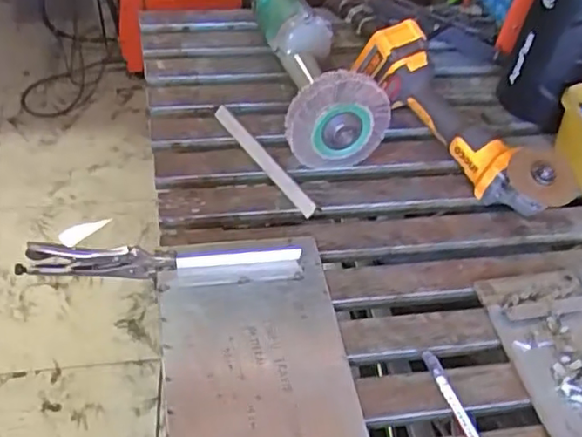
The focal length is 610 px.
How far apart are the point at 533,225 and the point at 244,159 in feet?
1.307

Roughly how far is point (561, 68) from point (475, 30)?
213 millimetres

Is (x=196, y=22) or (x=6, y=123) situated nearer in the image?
(x=196, y=22)

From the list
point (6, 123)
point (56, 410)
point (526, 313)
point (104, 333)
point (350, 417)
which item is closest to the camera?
point (350, 417)

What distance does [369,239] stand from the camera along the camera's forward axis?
784mm

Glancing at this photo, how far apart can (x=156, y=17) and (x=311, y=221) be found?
550 mm

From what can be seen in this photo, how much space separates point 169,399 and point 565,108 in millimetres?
652

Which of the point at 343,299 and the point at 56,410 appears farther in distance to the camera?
the point at 56,410

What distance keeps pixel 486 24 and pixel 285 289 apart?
613mm

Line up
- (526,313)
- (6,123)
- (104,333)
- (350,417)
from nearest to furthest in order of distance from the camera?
(350,417) → (526,313) → (104,333) → (6,123)

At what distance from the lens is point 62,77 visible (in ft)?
7.662

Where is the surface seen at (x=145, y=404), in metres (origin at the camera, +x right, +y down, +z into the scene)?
(-0.372, 0.472, 1.498)

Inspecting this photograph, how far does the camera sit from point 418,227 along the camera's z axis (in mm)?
802

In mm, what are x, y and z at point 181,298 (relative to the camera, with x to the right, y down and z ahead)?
(-128, 94, 701)

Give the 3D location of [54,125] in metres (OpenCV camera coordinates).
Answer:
(-0.849, -0.332, 2.190)

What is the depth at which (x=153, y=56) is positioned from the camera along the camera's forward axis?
1.031 meters

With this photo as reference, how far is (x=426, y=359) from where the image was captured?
66.8cm

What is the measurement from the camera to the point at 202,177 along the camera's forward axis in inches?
33.48

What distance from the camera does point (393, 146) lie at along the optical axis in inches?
35.97

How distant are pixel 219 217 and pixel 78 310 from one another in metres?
1.053

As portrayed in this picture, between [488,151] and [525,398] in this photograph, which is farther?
[488,151]

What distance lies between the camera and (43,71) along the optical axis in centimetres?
237.1

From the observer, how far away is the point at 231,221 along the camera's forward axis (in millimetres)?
804
